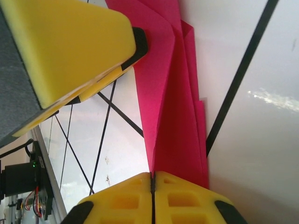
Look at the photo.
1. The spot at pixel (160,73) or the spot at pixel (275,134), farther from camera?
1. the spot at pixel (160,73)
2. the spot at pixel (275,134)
1. the spot at pixel (160,73)
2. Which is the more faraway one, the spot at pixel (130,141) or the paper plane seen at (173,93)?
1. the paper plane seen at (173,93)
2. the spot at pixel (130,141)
2. the spot at pixel (130,141)
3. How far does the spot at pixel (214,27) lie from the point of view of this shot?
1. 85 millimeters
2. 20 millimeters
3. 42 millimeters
1. 85 millimeters
